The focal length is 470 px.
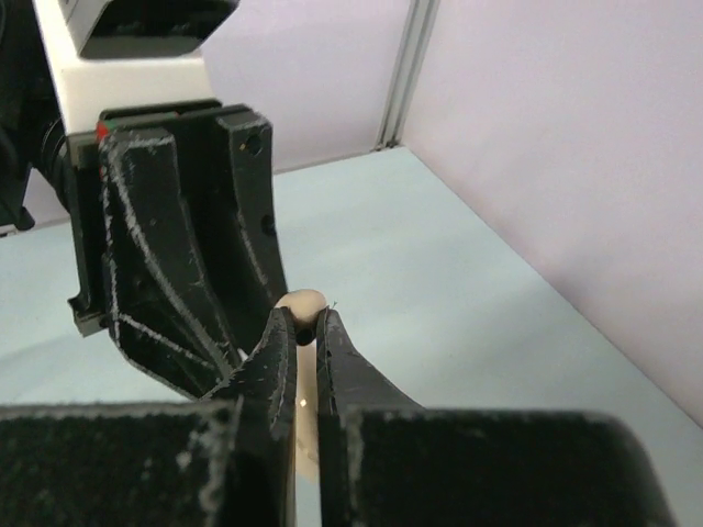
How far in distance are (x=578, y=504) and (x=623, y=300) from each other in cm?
66.1

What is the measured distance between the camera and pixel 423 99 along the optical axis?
811mm

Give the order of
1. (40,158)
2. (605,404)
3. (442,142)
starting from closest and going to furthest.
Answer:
(40,158) < (605,404) < (442,142)

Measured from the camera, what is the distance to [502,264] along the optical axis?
0.692 m

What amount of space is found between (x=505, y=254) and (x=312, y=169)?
0.326 m

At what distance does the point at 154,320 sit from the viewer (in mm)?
178

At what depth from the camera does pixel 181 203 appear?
6.23 inches

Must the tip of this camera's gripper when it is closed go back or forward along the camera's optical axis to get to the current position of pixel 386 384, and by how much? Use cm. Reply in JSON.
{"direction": "back", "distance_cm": 6.0}

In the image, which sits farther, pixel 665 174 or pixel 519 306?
pixel 519 306

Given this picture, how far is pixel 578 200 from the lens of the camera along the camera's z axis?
0.627 metres

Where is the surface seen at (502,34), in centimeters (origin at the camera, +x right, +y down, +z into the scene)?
(20.2, -30.9, 65.4)

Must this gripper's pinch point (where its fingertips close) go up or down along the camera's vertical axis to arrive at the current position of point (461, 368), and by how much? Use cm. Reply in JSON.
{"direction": "down", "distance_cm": 10.4}

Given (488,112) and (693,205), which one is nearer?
(693,205)

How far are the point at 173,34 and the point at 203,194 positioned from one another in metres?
0.059

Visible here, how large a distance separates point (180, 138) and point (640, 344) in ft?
2.043

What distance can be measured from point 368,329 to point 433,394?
10.5cm

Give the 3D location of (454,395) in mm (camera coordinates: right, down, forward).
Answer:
(111, 146, 530)

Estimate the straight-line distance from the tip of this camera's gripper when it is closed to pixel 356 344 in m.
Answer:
0.412

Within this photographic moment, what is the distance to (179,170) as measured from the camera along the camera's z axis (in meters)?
0.170

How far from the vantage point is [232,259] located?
183 mm

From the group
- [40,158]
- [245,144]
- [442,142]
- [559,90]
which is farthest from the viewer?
[442,142]

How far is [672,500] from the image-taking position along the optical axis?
49.5 centimetres

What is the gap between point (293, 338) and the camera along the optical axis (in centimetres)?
11.6

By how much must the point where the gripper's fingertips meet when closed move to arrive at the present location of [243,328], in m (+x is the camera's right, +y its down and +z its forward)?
(-0.029, 0.007, 0.031)

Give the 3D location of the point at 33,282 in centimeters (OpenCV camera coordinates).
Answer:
(-37.9, 2.3, 52.8)

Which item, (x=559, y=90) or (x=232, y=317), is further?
(x=559, y=90)

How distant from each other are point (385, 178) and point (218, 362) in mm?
657
